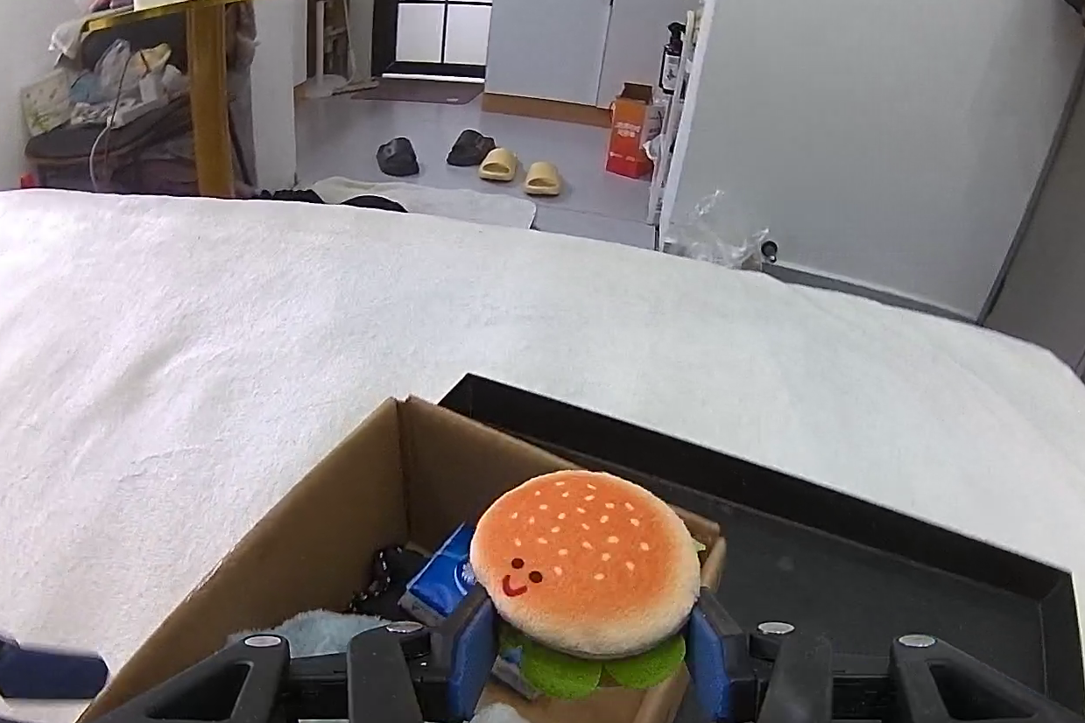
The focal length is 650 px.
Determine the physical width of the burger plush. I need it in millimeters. roughly 40 millimetres
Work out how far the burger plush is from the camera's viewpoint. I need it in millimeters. roughly 121 millimetres
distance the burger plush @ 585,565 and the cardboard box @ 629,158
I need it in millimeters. roughly 1976 millimetres
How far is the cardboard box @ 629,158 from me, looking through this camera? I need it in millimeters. roughly 1879 millimetres
